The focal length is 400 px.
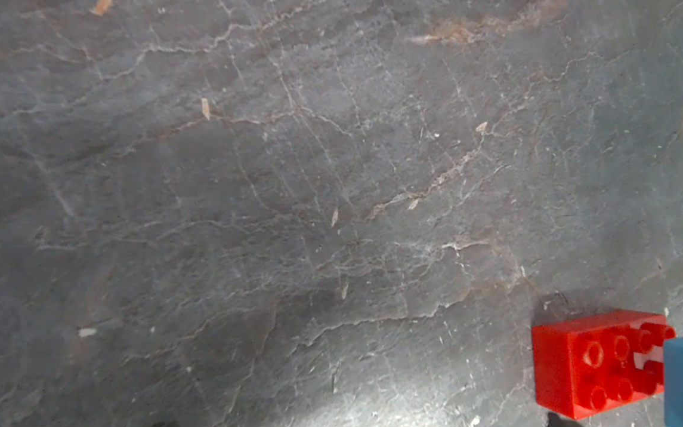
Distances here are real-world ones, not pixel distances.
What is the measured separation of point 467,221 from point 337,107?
2.69 inches

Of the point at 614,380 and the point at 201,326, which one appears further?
the point at 614,380

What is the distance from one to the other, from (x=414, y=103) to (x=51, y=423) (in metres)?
0.150

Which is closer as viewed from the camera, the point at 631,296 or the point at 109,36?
the point at 109,36

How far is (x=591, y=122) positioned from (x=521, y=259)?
80mm

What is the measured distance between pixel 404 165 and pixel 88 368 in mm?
118

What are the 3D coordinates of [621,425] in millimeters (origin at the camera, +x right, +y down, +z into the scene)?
(135, 95, 184)

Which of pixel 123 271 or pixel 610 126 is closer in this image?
pixel 123 271

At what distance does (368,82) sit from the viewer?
5.98 inches

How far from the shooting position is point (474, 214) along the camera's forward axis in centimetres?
16.4

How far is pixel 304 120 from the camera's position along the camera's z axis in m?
0.141

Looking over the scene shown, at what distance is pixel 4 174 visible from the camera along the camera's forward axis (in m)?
0.110

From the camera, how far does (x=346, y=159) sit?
14.6 centimetres

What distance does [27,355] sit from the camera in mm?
108

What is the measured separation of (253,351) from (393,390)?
5.3 cm

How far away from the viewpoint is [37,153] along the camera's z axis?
0.113 m

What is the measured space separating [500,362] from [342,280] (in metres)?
0.078

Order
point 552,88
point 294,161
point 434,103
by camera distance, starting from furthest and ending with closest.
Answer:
1. point 552,88
2. point 434,103
3. point 294,161

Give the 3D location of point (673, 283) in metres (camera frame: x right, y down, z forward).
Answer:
(0.180, 0.035, 0.208)

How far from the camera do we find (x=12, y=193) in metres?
0.110

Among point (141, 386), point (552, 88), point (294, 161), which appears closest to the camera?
point (141, 386)

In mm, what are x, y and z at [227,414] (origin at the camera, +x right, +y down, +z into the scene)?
(-35, 58, 123)

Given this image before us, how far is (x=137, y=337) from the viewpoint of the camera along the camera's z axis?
0.384 feet
